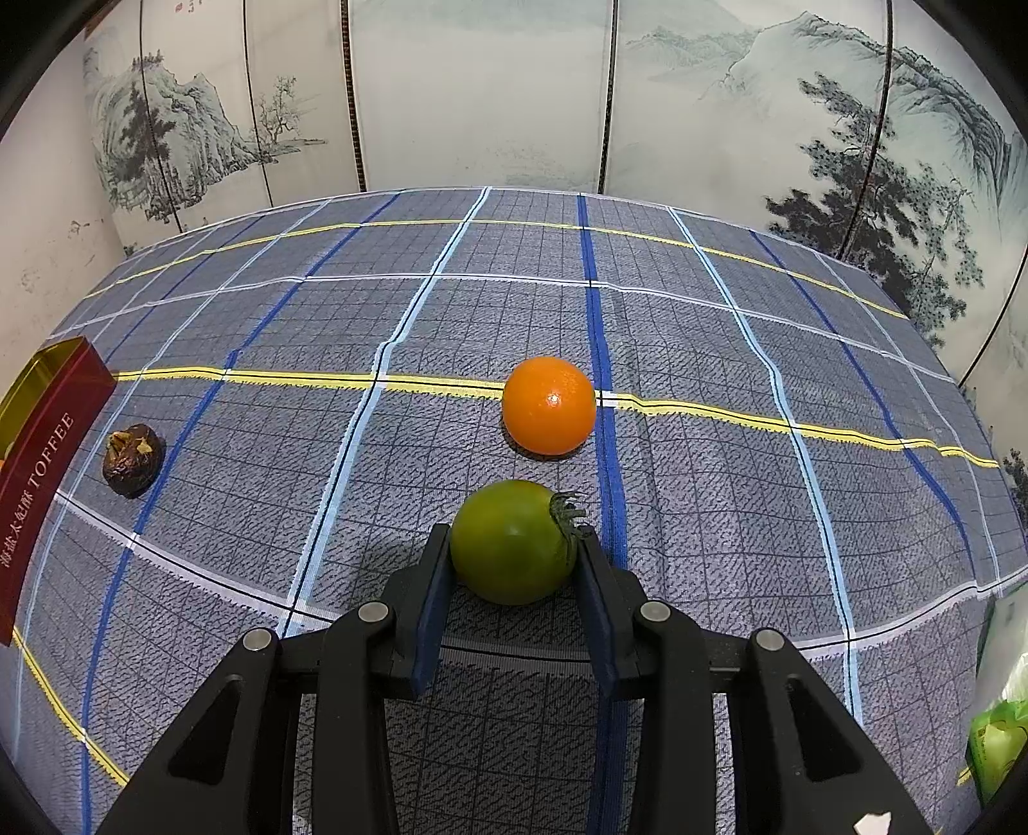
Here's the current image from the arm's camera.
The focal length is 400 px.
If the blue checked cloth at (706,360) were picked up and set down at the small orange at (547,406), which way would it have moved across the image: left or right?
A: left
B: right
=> A: left
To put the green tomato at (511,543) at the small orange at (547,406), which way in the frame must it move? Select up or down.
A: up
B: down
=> A: up
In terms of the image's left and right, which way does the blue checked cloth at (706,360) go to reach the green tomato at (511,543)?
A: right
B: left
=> B: left
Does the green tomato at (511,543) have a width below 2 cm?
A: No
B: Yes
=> A: No
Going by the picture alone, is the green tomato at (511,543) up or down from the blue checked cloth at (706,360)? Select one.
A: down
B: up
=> A: down
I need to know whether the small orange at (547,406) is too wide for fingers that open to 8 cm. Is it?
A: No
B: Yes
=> A: No
